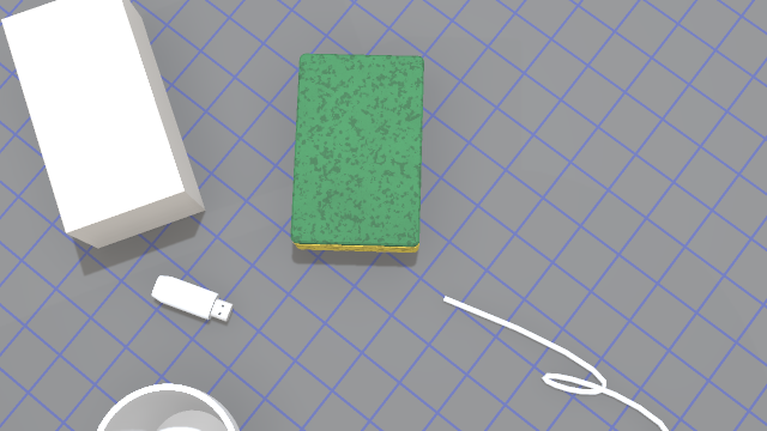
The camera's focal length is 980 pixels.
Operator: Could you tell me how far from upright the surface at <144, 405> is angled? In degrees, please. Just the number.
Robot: 8
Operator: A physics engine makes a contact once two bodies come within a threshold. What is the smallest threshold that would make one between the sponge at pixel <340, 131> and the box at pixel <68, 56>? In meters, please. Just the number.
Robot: 0.053
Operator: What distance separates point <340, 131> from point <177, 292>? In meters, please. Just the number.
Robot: 0.127
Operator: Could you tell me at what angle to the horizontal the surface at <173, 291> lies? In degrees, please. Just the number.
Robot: 0
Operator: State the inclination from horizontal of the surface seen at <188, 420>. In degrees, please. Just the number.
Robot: 0
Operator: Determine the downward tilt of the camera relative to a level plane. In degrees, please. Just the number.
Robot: 79
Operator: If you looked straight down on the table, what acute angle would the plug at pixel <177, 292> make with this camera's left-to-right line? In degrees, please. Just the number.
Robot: 20
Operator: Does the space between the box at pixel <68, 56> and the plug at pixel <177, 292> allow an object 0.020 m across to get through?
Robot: yes
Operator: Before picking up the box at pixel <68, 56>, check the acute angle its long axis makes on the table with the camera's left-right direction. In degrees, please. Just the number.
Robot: 70
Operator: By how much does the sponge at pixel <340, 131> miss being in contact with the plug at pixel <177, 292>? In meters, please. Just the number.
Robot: 0.048
